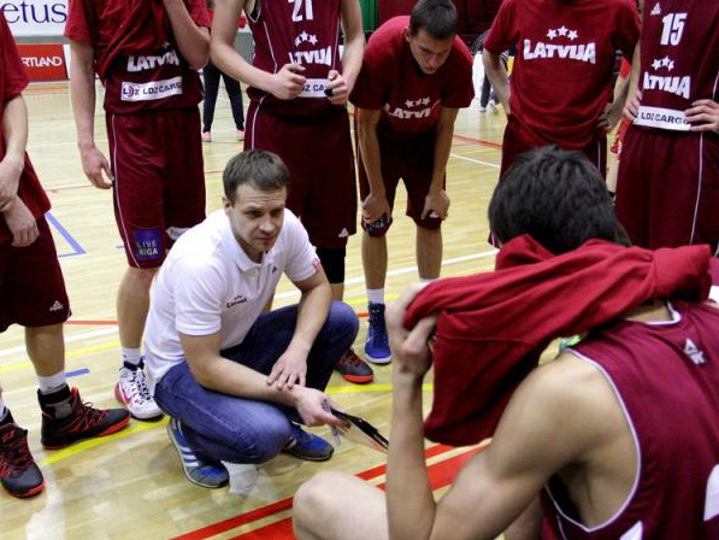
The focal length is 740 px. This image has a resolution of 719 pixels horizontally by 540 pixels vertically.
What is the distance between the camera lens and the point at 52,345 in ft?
9.32

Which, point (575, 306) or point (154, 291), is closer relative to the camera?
point (575, 306)

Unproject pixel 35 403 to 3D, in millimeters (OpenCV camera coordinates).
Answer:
(-1455, 598, 3349)

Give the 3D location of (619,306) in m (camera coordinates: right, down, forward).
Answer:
(0.43, 0.06, 1.21)

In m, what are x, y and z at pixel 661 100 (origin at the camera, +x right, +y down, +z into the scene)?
(1.26, -0.71, 3.07)

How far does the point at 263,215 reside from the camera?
2.53 meters

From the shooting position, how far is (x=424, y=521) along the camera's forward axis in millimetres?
1397

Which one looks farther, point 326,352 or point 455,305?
point 326,352

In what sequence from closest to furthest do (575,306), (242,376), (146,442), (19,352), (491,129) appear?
(575,306) < (242,376) < (146,442) < (19,352) < (491,129)

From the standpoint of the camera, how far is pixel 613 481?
4.04 feet

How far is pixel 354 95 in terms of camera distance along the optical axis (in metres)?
3.48

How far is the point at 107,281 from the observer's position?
483 cm

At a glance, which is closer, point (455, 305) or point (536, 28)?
point (455, 305)

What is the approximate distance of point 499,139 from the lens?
1035 centimetres

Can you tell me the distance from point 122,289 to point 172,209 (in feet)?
1.37

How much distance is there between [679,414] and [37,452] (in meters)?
2.57

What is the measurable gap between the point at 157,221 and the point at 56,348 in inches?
26.5

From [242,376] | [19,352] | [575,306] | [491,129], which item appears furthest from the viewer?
[491,129]

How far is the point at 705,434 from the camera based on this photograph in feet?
3.96

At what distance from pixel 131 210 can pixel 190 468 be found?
1.11m

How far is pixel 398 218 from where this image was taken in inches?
246

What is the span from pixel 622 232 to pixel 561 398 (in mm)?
417

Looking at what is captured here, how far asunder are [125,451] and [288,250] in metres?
1.06
